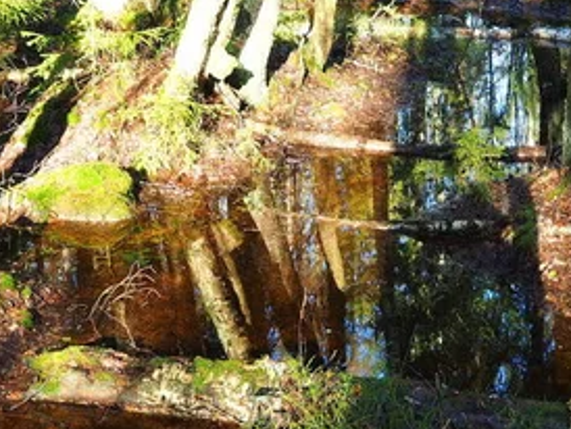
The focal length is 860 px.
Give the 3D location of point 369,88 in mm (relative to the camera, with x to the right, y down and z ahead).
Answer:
(1305, -1950, 13168)

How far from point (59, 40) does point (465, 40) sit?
7.69 m

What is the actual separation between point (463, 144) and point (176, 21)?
536cm

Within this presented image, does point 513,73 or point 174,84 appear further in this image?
point 513,73

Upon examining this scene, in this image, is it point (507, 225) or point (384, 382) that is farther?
point (507, 225)

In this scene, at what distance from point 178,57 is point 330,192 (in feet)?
7.84

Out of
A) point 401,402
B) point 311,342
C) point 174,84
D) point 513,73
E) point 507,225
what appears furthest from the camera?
point 513,73

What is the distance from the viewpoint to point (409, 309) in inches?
288

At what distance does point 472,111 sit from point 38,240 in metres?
6.86

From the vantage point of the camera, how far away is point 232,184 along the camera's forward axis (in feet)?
33.4

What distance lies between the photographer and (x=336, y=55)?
46.5ft

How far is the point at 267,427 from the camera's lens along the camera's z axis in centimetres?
499

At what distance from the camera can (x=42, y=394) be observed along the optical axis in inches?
235

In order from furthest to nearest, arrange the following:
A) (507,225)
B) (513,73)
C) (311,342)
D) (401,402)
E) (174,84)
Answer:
(513,73)
(174,84)
(507,225)
(311,342)
(401,402)

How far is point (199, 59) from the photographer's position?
1009 cm

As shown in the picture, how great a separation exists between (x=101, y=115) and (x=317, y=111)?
10.5 ft

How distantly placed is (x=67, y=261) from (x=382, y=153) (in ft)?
13.6

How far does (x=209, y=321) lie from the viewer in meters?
7.16

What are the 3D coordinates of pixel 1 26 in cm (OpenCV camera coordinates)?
(-382, -257, 1200)

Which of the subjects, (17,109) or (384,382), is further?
(17,109)

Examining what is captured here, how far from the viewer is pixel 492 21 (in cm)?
1724

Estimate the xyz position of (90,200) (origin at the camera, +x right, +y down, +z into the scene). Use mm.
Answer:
(-1975, -156, 9150)

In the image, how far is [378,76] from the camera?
45.3ft
